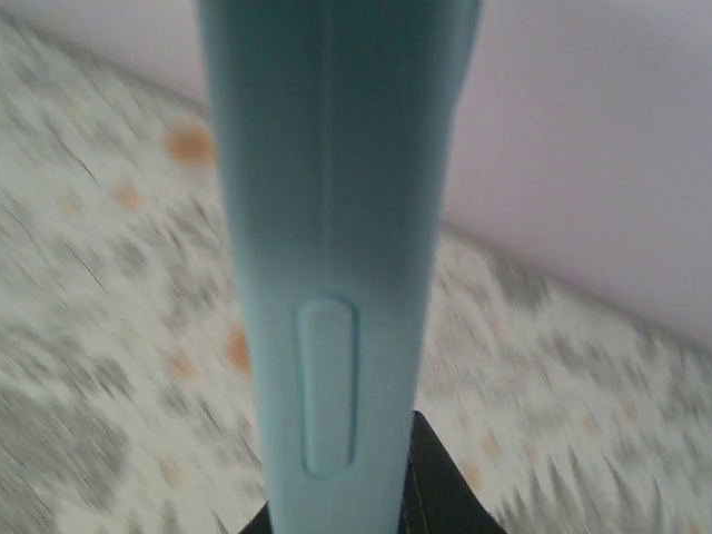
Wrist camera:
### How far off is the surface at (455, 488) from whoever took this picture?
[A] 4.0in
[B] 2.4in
[B]

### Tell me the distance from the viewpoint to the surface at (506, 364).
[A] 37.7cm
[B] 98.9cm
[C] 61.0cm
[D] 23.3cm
[A]

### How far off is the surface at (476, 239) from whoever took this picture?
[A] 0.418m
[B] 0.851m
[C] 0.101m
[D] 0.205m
[A]

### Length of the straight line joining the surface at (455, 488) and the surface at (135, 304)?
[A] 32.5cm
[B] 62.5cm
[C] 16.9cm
[A]

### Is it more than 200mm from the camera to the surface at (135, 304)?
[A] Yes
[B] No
[A]

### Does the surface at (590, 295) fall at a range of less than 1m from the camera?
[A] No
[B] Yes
[B]

